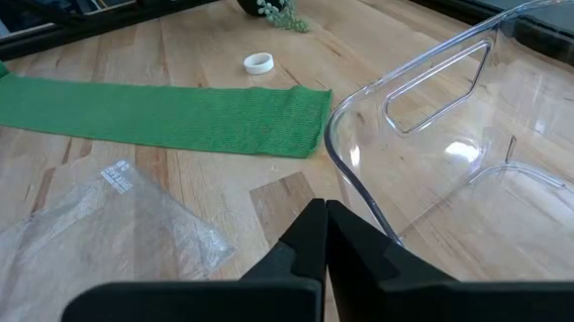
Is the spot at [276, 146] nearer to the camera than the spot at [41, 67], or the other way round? the spot at [276, 146]
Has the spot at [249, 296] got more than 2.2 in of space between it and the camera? no
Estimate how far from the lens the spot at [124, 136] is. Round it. about 13 in
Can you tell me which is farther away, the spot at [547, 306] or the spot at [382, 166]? the spot at [382, 166]
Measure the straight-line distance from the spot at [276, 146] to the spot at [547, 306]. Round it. about 10 in
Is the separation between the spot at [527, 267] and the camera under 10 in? yes
